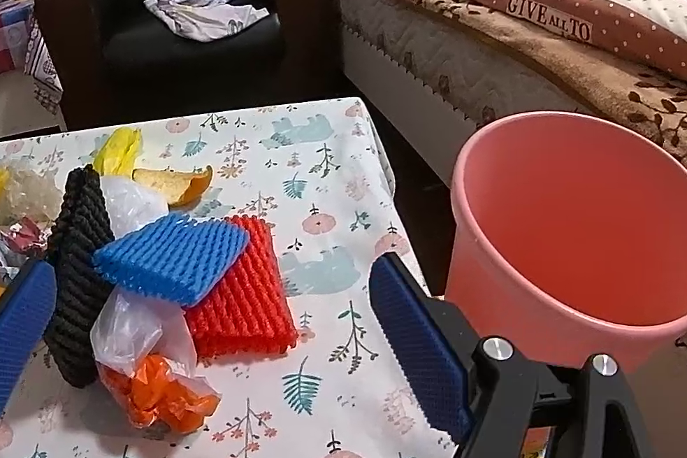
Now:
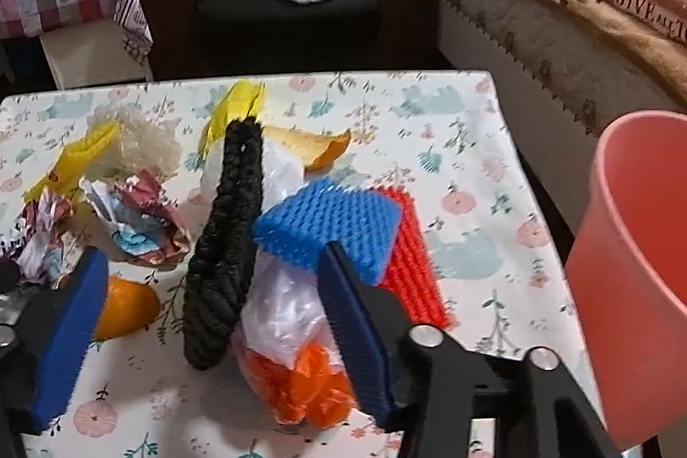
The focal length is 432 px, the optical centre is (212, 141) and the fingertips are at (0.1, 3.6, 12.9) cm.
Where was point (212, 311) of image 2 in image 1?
[63, 333]
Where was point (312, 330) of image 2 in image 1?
[150, 343]
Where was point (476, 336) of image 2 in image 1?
[331, 345]
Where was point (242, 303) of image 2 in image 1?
[92, 324]
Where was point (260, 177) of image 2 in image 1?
[95, 216]
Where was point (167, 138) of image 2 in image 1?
[50, 186]
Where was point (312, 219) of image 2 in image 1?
[146, 250]
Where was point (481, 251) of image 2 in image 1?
[338, 266]
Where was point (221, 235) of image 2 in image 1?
[57, 269]
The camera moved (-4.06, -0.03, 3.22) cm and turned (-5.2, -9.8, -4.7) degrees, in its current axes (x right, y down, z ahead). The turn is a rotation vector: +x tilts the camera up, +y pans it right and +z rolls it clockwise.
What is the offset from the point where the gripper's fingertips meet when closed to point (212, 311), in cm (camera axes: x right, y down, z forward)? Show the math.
Same point in image 1: (63, 333)
Lens distortion: too large to triangulate
Depth ≈ 14.5 cm
Right of the camera ≈ 0.0 cm
Down from the camera ≈ 6.0 cm
Offset = (right, down, depth) − fingertips = (0.0, 6.0, 14.5) − (0.1, 3.6, 12.9) = (-0.1, 2.4, 1.6) cm
Between the fingers? no
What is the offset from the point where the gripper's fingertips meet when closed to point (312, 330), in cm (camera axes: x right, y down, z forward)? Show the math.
Same point in image 1: (150, 343)
Lens distortion: too large to triangulate
Depth ≈ 14.6 cm
Right of the camera ≈ 3.7 cm
Down from the camera ≈ 7.0 cm
Offset = (right, down, depth) − fingertips = (3.7, 7.0, 14.6) − (0.1, 3.6, 12.9) = (3.6, 3.4, 1.7) cm
Between the fingers? no
